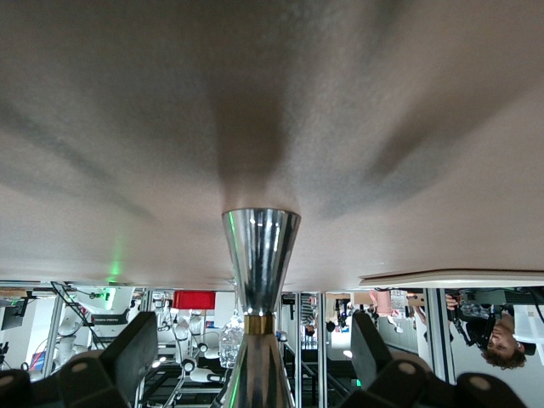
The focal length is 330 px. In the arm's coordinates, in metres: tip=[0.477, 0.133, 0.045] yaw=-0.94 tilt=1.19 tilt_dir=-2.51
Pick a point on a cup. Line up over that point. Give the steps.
Cup: at (260, 246)
Going straight down, the gripper lands at: (255, 223)
Offset right in the image ≈ 0.004 m
Offset up in the image ≈ 0.022 m (measured parallel to the ground, though from here the point appears below the landing spot)
Image right, in the arm's axes = (cos(yaw), sin(yaw)) = (cos(-0.94), sin(-0.94)) = (0.590, -0.808)
Image up, in the arm's axes = (-sin(yaw), cos(yaw)) = (0.808, 0.590)
Move = offset right × image right + offset up × image up = 0.004 × (0.590, -0.808) + 0.022 × (0.808, 0.590) = (0.020, 0.010) m
Target = tip + move = (0.477, 0.133) + (0.020, 0.010) = (0.497, 0.143) m
Length of the move = √(0.020² + 0.010²) = 0.022 m
Already lined up (within 0.02 m)? 0.022 ≥ 0.02, so no
